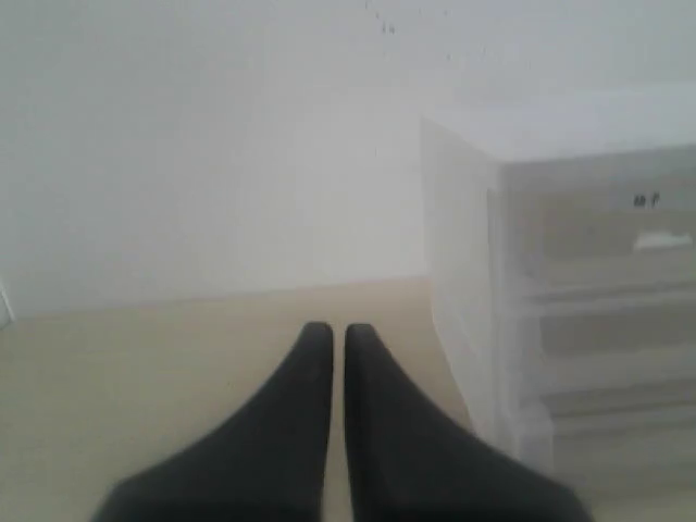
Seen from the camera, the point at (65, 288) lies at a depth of 663 mm.
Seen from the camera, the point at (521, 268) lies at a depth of 314 mm.
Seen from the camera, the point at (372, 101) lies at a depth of 610 mm.
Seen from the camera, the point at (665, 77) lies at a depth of 606 mm.
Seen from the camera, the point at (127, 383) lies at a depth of 521 mm.
